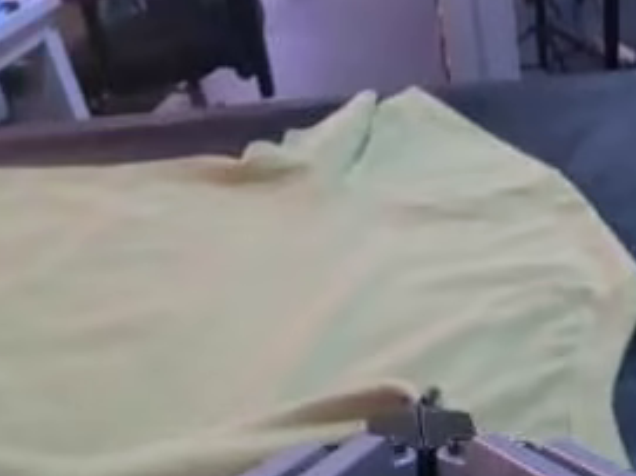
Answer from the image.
The nearer to the camera, of point (113, 198) and point (583, 5), is point (113, 198).
distance from point (348, 41) to point (113, 198) is roughly 9.4ft
Behind point (425, 212), at a greater camera distance, sits point (195, 43), by 5.0ft.
In the real scene, point (322, 17) and point (280, 90) are separated by 2.8ft, point to point.
